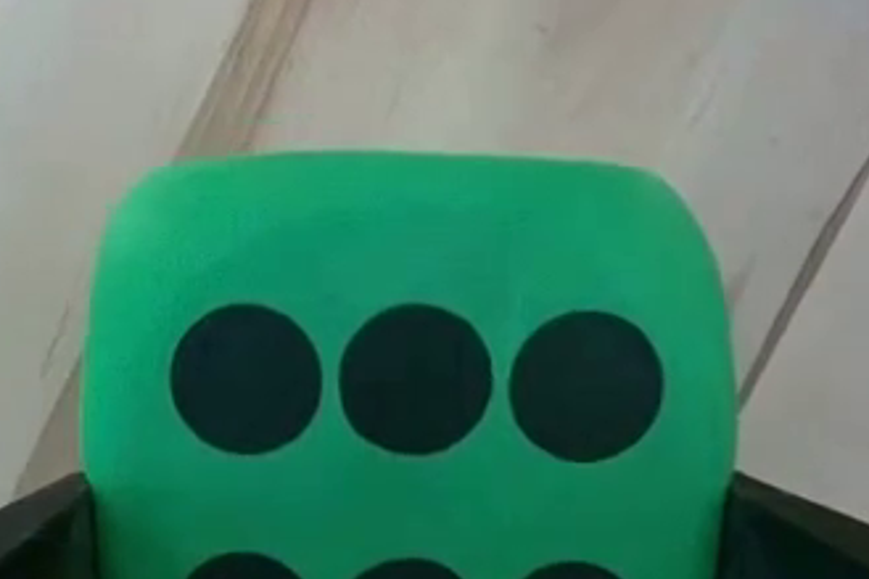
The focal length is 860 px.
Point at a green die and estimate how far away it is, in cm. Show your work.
Pixel: (408, 387)
Edge pixels: (88, 470), (730, 470)
Size in pixels = 730 - 88 = 642 px
Physical size ≈ 7.4 cm
Depth = focal length · physical size / size in pixels = 860 · 7.4 / 642 = 9.9 cm
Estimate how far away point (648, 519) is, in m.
0.097
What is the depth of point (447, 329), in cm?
9.5
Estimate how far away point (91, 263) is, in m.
0.172
